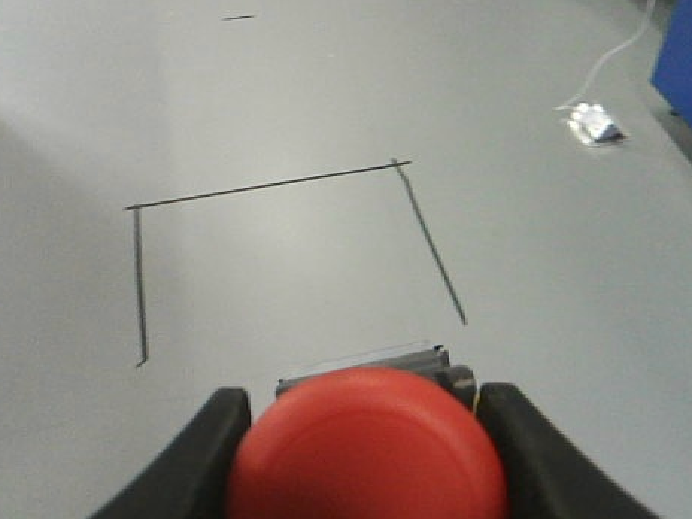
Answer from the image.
depth to pixel (331, 391) = 0.1 meters
measured distance pixel (82, 407) to pixel (545, 281) = 0.9 meters
farthest of pixel (306, 75) and pixel (512, 330) = pixel (306, 75)
